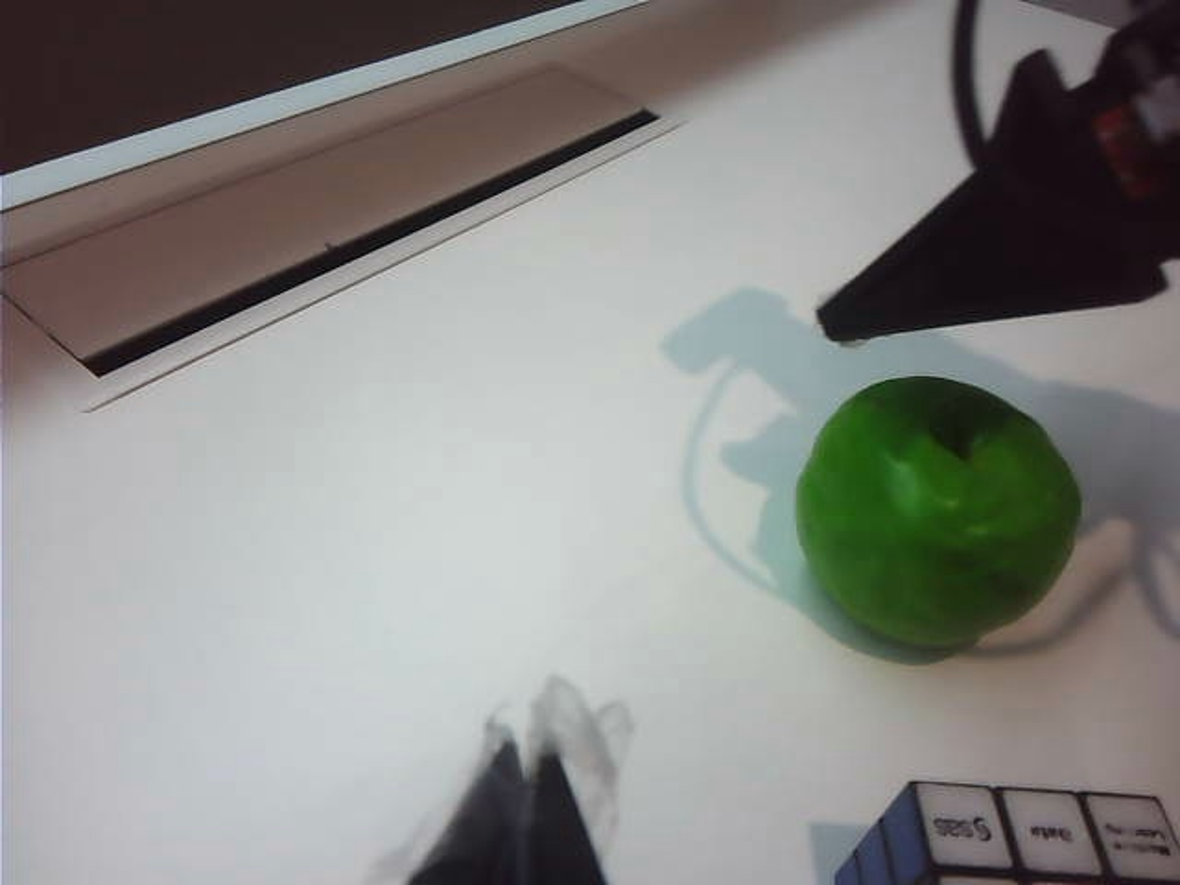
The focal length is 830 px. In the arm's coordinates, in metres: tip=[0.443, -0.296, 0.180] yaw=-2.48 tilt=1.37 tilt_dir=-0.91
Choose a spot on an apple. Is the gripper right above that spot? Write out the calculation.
Apple: at (939, 511)
Going straight down, the gripper lands: below the image
Error right in the image ≈ 0.100 m
Error up in the image ≈ 0.114 m
Image right, in the arm's axes = (cos(yaw), sin(yaw)) = (cos(-2.48), sin(-2.48)) = (-0.789, -0.614)
Image up, in the arm's axes = (-sin(yaw), cos(yaw)) = (0.614, -0.789)
Move = error right · image right + error up · image up = 0.100 · (-0.789, -0.614) + 0.114 · (0.614, -0.789) = (-0.009, -0.151) m
New position = tip + move = (0.443, -0.296) + (-0.009, -0.151) = (0.434, -0.447) m
Length of the move = √((-0.009)² + (-0.151)²) = 0.151 m
Lined up (within 0.02 m)? 0.151 ≥ 0.02, so no
